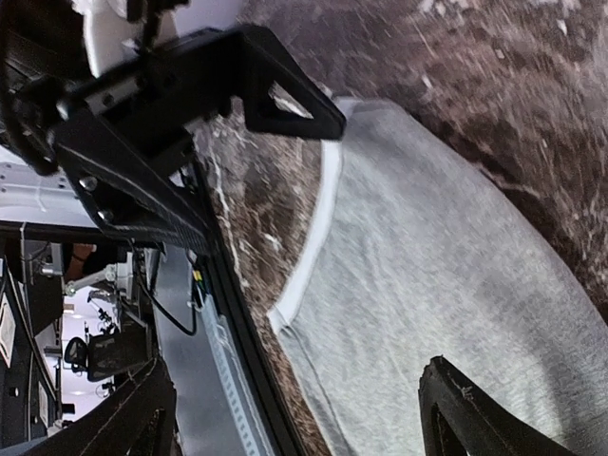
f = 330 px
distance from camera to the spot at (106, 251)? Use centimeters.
Looks like 127.6 centimeters.
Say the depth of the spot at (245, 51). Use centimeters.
The depth is 15.8 centimeters.
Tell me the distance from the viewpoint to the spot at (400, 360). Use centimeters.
That's 16.2 centimeters.
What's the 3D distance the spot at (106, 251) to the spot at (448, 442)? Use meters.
My estimate is 1.488 meters.
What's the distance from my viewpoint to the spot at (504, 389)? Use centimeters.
It's about 10.4 centimeters away.
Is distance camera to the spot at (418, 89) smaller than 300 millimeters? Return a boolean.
True
